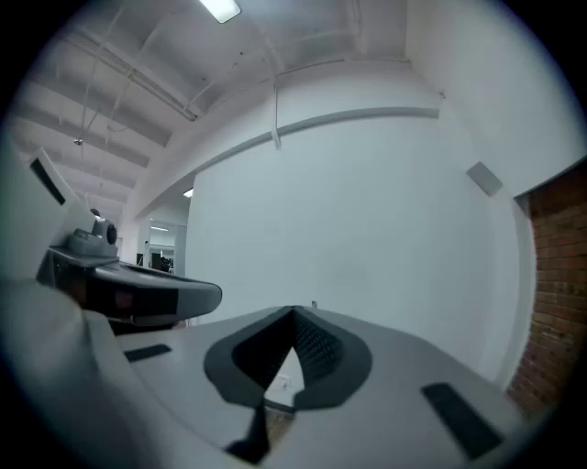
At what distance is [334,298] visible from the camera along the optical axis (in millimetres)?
636

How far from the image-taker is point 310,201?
2.459 ft

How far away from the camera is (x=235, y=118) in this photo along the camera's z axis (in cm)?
106.3

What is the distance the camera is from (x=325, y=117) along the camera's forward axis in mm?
754

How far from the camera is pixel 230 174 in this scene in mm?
1006

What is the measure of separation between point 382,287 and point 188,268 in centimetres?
143.8

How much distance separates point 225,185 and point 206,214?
28.8 centimetres

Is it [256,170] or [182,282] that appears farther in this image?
[256,170]

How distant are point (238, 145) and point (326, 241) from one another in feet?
3.319

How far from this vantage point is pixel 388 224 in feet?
1.970

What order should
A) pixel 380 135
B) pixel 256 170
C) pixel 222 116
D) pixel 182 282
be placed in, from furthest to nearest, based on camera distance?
1. pixel 222 116
2. pixel 256 170
3. pixel 380 135
4. pixel 182 282

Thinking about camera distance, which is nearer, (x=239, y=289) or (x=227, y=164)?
(x=239, y=289)

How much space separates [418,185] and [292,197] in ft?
2.319

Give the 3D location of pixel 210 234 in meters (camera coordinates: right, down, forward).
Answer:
(-0.655, 0.008, 0.982)

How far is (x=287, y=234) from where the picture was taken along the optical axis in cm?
76.8

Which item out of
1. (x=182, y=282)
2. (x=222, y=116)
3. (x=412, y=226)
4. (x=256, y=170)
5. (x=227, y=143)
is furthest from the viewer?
(x=222, y=116)

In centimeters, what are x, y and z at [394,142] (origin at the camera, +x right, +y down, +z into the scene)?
(59.5, -54.5, 62.8)

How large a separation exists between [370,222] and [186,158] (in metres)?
1.942

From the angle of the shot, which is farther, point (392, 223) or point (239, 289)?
point (239, 289)

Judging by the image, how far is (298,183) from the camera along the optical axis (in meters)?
0.790

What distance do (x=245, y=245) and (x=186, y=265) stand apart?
721 mm

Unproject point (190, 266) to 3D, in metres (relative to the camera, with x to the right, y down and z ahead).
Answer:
(-0.914, 0.283, 1.031)

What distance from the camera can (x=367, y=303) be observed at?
1.898ft
